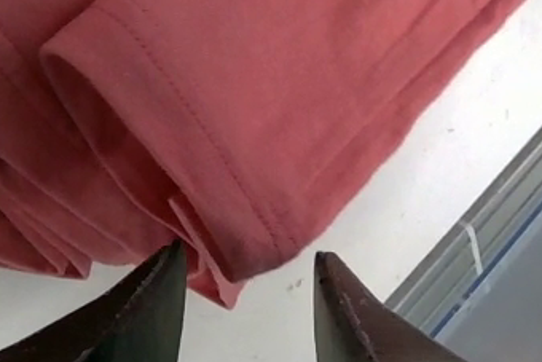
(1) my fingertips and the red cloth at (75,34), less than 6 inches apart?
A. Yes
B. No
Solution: A
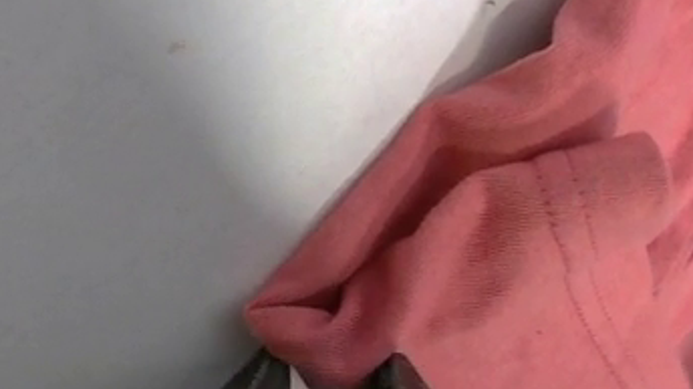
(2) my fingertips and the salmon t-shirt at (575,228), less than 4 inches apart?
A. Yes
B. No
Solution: A
